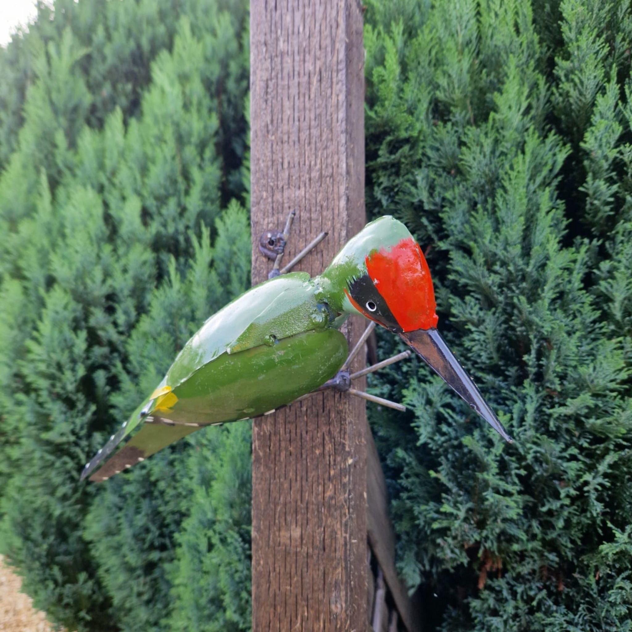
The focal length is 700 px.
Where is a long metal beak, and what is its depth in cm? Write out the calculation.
Position in the image: (451, 372)
Edges: (414, 332), (512, 442)
Size in the image = √((512 - 414)² + (442 - 332)²) = 147 px
True size ≈ 9.5 cm
Depth = focal length · true size / size in the image = 700 · 9.5 / 147 = 45.2 cm
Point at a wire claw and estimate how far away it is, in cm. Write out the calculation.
Position in the image: (380, 364)
Edges: (349, 378), (412, 352)
Size in the image = √((412 - 349)² + (378 - 352)²) = 68 px
True size ≈ 5.3 cm
Depth = focal length · true size / size in the image = 700 · 5.3 / 68 = 54.6 cm
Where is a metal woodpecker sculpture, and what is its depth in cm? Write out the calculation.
Position in the image: (293, 344)
Edges: (81, 477), (431, 281)
Size in the image = √((431 - 81)² + (477 - 281)²) = 401 px
True size ≈ 27.9 cm
Depth = focal length · true size / size in the image = 700 · 27.9 / 401 = 48.7 cm
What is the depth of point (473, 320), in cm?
69.2
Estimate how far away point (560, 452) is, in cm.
65.5
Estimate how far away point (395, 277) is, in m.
0.440
